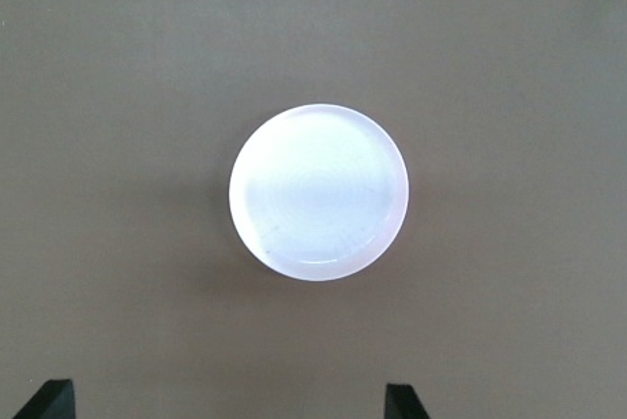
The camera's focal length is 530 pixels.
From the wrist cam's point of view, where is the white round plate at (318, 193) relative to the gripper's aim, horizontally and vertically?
Right 66 millimeters, up 25 millimeters.
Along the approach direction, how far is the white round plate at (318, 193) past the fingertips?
Approx. 401 millimeters.
